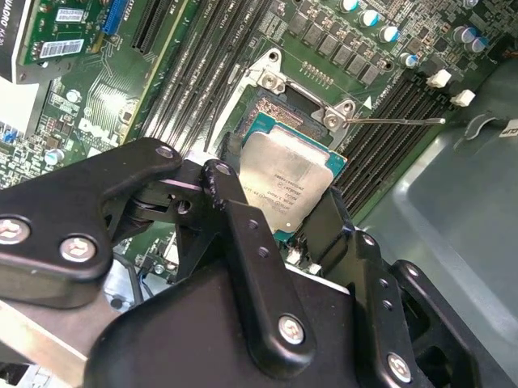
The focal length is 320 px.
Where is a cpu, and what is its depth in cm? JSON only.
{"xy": [286, 182], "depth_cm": 14.2}
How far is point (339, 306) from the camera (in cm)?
8.5
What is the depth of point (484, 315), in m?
0.136
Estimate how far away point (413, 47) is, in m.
0.186
